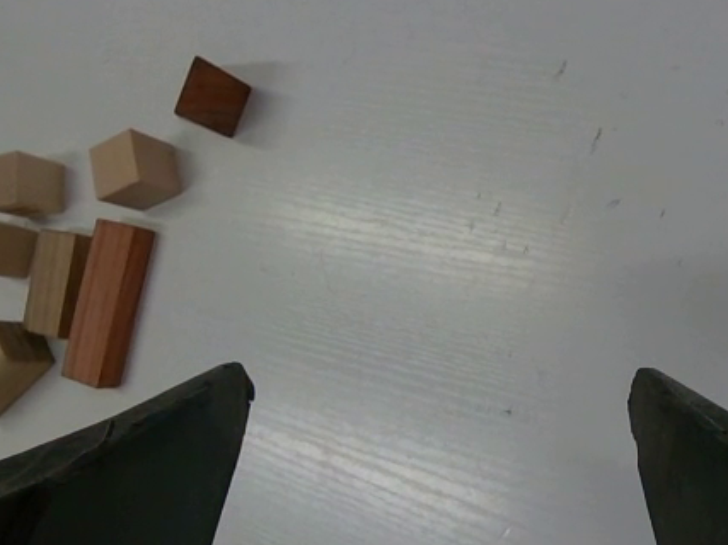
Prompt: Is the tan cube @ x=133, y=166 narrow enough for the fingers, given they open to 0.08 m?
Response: Yep

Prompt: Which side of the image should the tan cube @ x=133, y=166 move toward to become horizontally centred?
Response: Right

